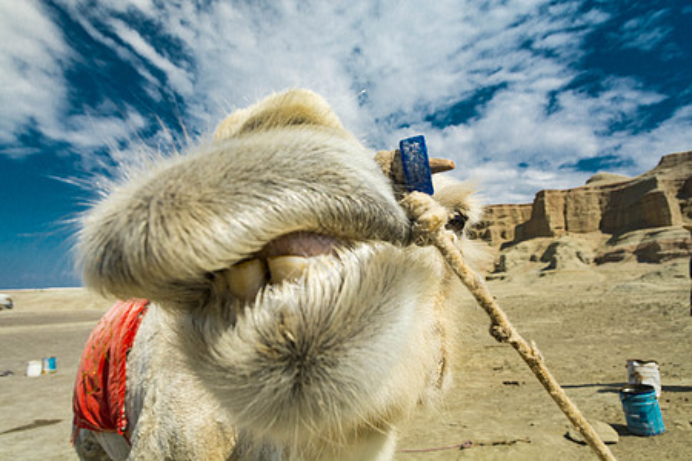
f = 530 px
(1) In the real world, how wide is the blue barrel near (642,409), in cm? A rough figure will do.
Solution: 28 cm
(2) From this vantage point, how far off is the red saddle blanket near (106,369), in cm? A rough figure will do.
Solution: 205 cm
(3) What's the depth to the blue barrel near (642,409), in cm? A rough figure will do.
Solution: 407 cm
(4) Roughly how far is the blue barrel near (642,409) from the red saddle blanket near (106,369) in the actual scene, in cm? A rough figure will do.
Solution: 388 cm
